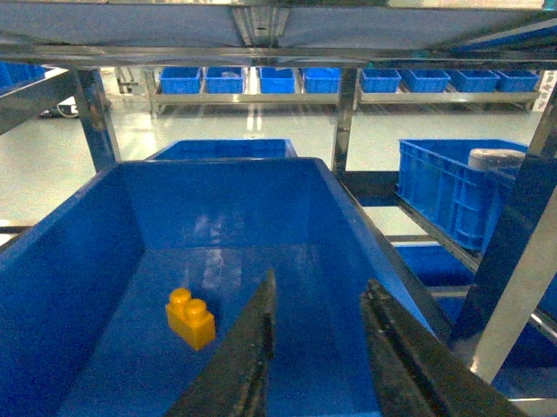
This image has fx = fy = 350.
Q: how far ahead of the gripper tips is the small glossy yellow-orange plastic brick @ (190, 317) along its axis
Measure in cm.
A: Approximately 22.7 cm.
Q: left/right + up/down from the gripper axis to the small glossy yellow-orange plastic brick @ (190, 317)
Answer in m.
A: You'd move 0.123 m to the left and 0.250 m down.
